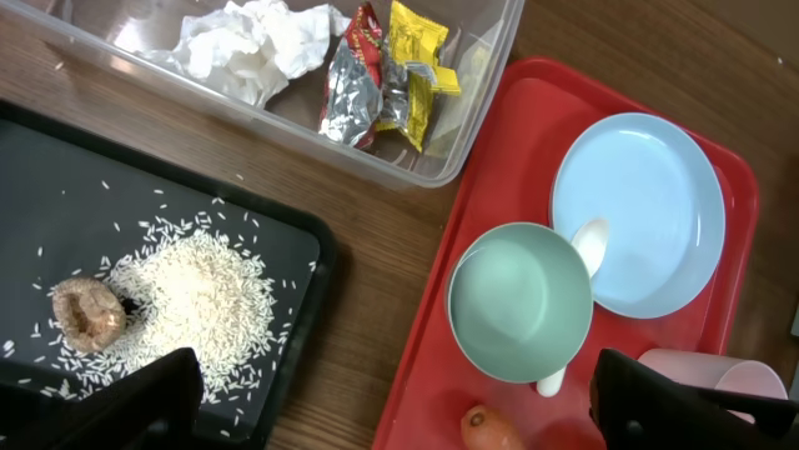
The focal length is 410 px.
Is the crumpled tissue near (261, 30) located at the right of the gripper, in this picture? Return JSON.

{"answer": false}

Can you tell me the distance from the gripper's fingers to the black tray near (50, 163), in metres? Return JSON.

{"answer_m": 0.318}

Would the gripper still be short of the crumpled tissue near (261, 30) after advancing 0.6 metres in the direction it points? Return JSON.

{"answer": false}

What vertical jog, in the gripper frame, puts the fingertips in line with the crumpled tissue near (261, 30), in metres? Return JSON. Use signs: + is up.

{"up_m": 0.071}

